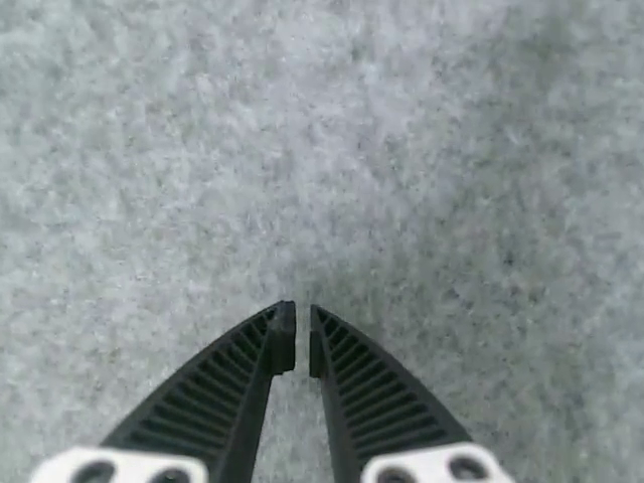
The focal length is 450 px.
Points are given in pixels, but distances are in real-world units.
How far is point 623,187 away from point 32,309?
188 millimetres

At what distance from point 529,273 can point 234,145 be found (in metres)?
0.10

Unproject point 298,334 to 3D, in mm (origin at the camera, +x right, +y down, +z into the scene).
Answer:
(-10, 29, 140)

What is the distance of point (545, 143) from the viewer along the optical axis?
142 mm

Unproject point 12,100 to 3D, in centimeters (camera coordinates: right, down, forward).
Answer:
(-10.8, -4.8, 15.3)

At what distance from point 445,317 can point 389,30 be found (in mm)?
94

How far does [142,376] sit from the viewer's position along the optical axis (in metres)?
0.14

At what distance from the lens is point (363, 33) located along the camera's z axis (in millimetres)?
149

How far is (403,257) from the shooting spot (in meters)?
0.14

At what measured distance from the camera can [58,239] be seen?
0.15m

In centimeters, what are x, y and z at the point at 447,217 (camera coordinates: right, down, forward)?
(3.6, -0.7, 14.1)

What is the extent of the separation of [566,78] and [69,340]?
0.580 ft

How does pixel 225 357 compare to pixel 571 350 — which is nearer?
pixel 225 357

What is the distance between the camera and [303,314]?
140 mm

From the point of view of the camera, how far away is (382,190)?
5.63 inches

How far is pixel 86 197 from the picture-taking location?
0.485 ft

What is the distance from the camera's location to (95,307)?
0.472 feet

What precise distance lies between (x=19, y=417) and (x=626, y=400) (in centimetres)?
18.3

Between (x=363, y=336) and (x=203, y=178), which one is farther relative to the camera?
(x=203, y=178)

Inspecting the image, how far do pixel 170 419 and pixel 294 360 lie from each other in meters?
0.04
